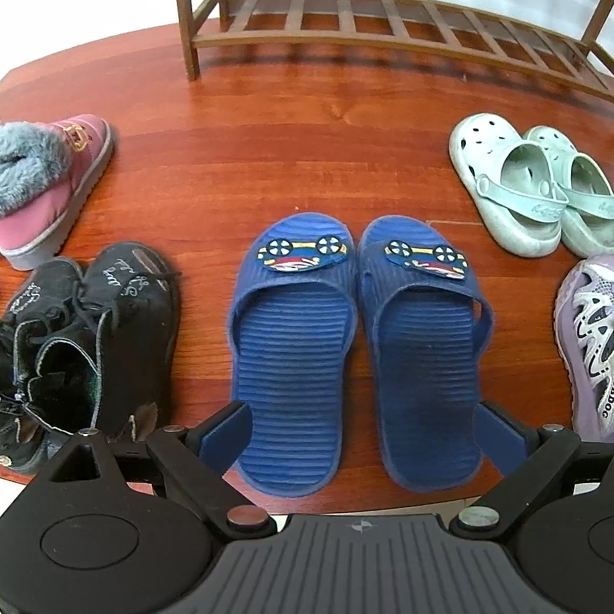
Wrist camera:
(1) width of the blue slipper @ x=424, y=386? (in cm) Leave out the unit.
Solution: 7.7
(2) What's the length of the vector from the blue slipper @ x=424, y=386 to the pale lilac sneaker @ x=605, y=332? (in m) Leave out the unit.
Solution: 0.143
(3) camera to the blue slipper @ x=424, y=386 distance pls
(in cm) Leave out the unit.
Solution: 23.8
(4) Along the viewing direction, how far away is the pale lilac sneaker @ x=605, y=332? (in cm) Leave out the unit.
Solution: 24.9
